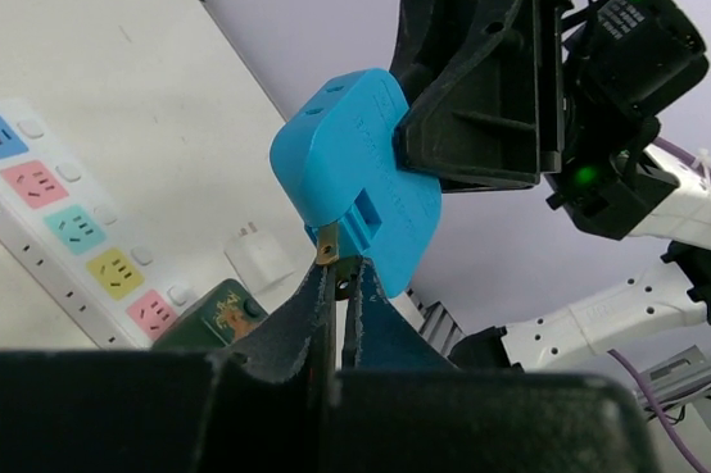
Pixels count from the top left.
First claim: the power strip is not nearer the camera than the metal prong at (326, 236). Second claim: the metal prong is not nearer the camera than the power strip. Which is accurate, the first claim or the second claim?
the first claim
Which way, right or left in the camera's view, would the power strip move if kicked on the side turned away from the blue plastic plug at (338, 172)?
right
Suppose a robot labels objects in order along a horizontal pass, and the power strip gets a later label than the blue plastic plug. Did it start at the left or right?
right
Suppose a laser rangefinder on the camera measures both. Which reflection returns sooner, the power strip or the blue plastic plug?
the blue plastic plug
